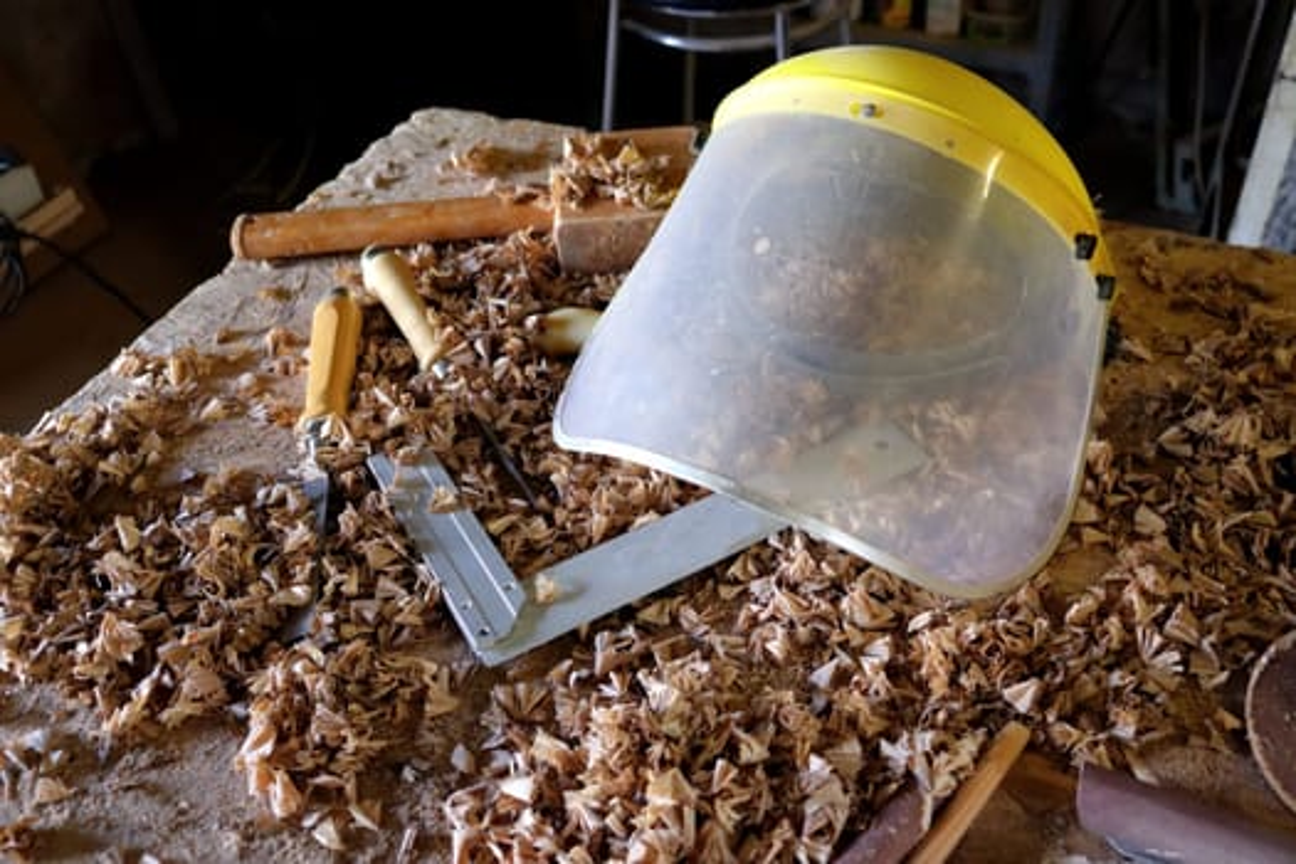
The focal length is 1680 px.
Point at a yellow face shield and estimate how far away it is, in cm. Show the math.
Location: (867, 322)
Edges: (739, 90), (1015, 578)
Size in the image = √((1015 − 739)² + (578 − 90)²) = 561 px
Actual size ≈ 31.5 cm
Distance from the camera = focal length × actual size ÷ size in the image = 1680 × 31.5 ÷ 561 = 94.3 cm
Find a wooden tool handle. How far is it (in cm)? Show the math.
Location: (381, 225)
Edges: (230, 238), (551, 213)
Size in the image = √((551 − 230)² + (238 − 213)²) = 322 px
Actual size ≈ 23.6 cm
Distance from the camera = focal length × actual size ÷ size in the image = 1680 × 23.6 ÷ 322 = 123.1 cm
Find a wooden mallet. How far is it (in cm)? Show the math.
Location: (477, 220)
Edges: (230, 245), (680, 181)
Size in the image = √((680 − 230)² + (245 − 181)²) = 455 px
Actual size ≈ 33.2 cm
Distance from the camera = focal length × actual size ÷ size in the image = 1680 × 33.2 ÷ 455 = 122.6 cm
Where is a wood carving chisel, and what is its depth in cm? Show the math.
Location: (322, 423)
Edges: (299, 638), (339, 287)
Size in the image = √((339 − 299)² + (638 − 287)²) = 353 px
Actual size ≈ 23.3 cm
Distance from the camera = focal length × actual size ÷ size in the image = 1680 × 23.3 ÷ 353 = 110.9 cm
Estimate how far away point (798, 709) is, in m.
0.929
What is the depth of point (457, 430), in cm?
108.8
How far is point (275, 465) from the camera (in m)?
1.080
